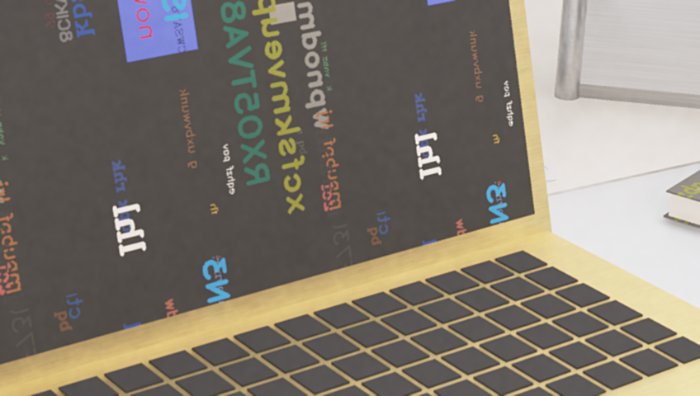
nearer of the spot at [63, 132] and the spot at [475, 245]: the spot at [63, 132]
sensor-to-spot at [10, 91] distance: 66.6 centimeters
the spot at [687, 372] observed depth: 70.3 centimeters
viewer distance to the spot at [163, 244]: 70.7 centimeters
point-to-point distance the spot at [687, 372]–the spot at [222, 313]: 18.0 centimeters
